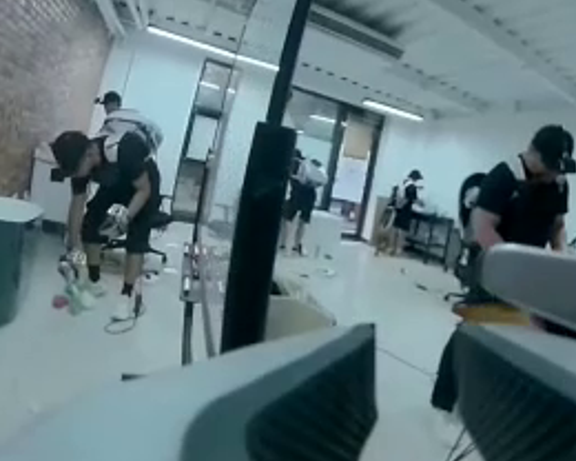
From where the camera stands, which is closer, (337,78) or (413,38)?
(413,38)

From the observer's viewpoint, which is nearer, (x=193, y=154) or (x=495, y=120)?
(x=495, y=120)

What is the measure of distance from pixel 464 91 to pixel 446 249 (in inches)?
74.61

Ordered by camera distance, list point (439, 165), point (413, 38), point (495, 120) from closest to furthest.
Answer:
1. point (413, 38)
2. point (495, 120)
3. point (439, 165)

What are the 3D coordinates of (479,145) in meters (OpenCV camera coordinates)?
(2.369, -1.029, 3.593)

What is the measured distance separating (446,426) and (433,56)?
3.259 metres

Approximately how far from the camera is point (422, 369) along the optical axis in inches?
69.82

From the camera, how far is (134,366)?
1.650 meters

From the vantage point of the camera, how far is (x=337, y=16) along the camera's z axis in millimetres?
2491

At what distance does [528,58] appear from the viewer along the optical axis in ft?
7.170

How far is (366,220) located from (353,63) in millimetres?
1815

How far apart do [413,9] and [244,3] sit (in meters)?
1.598

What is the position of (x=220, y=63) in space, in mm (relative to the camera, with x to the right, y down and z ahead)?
(-921, -1999, 3889)

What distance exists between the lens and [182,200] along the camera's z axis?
4.549m

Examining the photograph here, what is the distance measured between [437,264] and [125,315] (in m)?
3.179

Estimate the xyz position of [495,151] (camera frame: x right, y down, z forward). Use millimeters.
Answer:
(2465, -899, 3399)

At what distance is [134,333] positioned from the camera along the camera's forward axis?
1925mm

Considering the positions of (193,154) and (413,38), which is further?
(193,154)

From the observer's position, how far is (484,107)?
3615mm

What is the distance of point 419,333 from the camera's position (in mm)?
2174

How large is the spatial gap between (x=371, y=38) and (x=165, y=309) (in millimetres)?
2692

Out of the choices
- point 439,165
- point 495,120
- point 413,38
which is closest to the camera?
point 413,38

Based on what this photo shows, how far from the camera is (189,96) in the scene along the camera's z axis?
3977 mm
